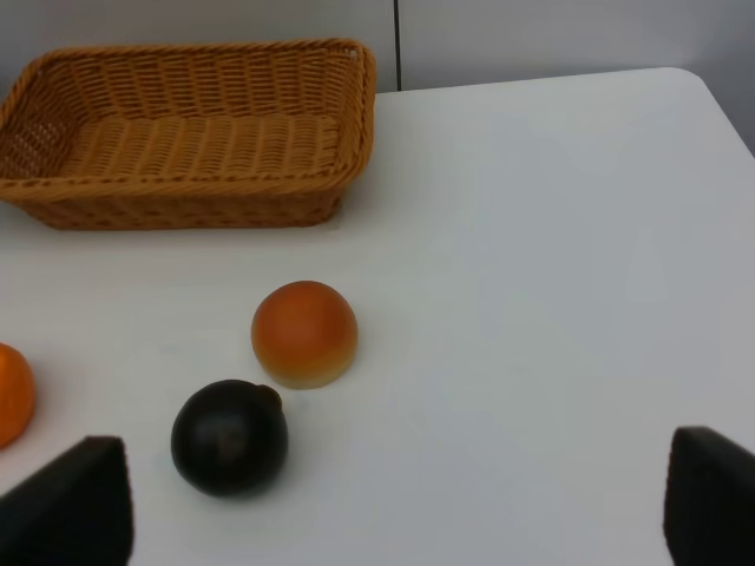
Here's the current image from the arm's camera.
Measured along the approach axis, the fingertips are short of the orange by 27.3 cm.
To grasp the orange, the jaws have to slide left.
The approach depth from the fingertips to the dark fruit is about 21.4 cm.
With the gripper as reference, the dark fruit sits to the left.
